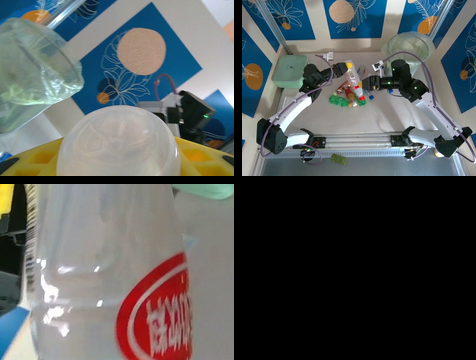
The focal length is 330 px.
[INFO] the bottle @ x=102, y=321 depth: 8.4cm
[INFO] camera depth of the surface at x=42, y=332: 9.0cm
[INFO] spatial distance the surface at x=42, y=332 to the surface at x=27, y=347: 74.6cm
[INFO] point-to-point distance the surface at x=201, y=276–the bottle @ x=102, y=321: 52.2cm
